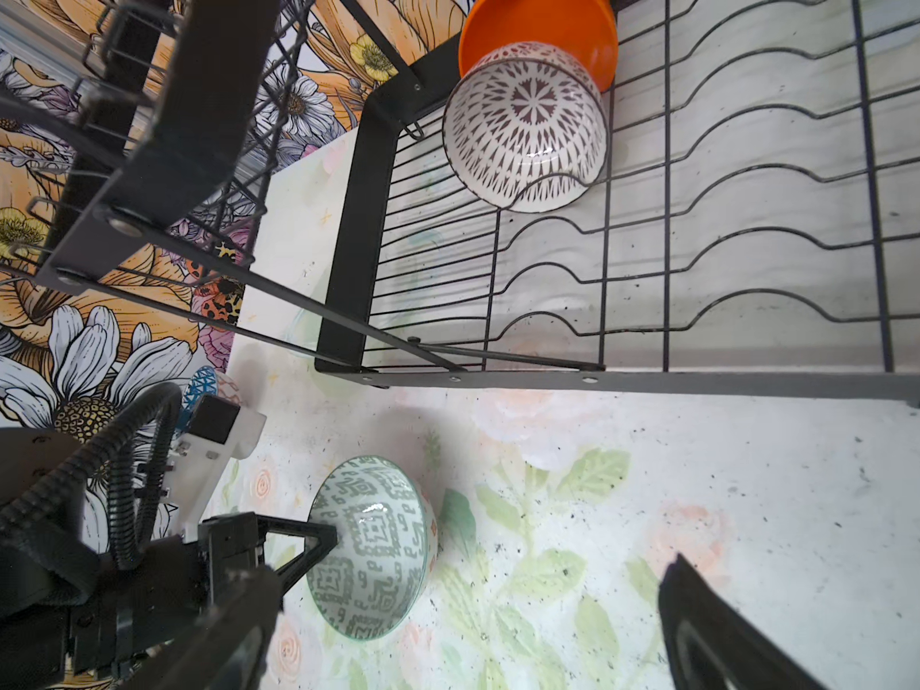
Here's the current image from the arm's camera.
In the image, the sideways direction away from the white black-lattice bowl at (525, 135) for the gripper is left.
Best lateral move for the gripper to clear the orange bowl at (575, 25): left.
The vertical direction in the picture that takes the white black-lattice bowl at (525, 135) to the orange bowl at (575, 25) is up.
